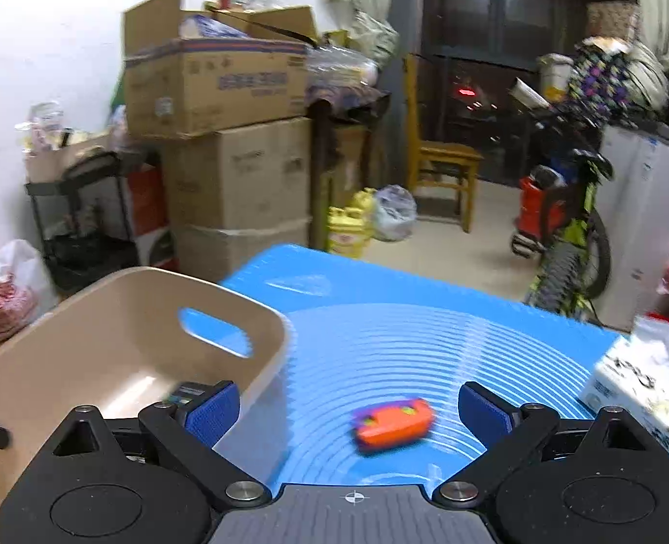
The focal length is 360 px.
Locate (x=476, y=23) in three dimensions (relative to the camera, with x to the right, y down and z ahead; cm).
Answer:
(109.0, -203.0, 225.8)

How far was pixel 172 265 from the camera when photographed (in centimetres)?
109.8

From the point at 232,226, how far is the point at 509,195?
2.40 meters

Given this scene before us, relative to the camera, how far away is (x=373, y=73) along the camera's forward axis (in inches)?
57.40

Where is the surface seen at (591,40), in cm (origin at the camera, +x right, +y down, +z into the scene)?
(132.7, -128.5, 127.5)

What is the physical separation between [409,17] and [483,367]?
6.847 ft

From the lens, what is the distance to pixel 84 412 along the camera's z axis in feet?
0.24

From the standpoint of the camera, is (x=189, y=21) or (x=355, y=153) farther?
(x=355, y=153)

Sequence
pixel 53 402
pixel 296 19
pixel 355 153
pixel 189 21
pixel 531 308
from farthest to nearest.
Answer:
pixel 355 153 → pixel 296 19 → pixel 189 21 → pixel 531 308 → pixel 53 402

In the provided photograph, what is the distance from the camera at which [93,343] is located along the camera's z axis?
27.7cm

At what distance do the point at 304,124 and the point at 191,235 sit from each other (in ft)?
1.54

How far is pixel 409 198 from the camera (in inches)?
70.00

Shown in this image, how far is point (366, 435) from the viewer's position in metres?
0.27

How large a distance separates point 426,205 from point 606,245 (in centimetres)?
129.7

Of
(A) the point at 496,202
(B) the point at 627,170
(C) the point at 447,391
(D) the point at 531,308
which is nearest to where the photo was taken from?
(C) the point at 447,391

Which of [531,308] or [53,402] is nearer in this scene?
[53,402]

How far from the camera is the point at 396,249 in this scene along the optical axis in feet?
5.48

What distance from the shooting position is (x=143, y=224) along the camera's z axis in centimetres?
96.9

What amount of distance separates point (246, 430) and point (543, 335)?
15.48 inches

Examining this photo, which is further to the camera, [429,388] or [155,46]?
[155,46]

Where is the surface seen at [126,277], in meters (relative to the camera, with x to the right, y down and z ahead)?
(-0.191, 0.002, 0.296)

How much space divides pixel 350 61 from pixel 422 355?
1197mm

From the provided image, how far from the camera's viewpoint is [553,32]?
2021 mm
